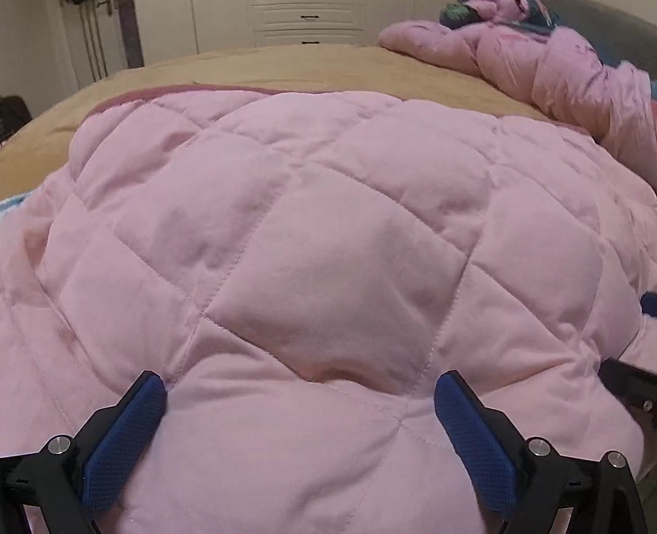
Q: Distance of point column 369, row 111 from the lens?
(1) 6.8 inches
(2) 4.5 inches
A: (1) 6.8 inches
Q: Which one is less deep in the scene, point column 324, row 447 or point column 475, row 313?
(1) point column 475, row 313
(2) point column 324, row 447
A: (2) point column 324, row 447
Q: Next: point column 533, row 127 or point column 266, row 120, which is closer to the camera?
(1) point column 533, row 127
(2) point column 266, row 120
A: (2) point column 266, row 120
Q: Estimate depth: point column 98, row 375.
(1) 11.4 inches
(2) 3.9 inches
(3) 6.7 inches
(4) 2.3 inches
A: (2) 3.9 inches
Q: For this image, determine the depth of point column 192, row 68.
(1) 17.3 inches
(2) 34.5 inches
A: (2) 34.5 inches
